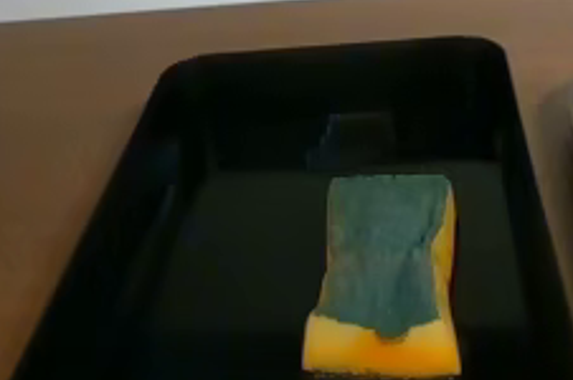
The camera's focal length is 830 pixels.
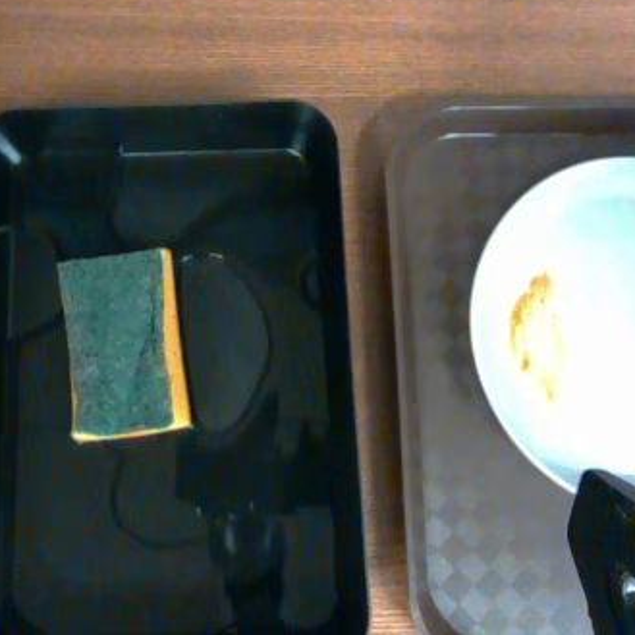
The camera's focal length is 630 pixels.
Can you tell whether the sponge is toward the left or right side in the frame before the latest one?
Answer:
right
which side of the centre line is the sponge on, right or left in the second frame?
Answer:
left
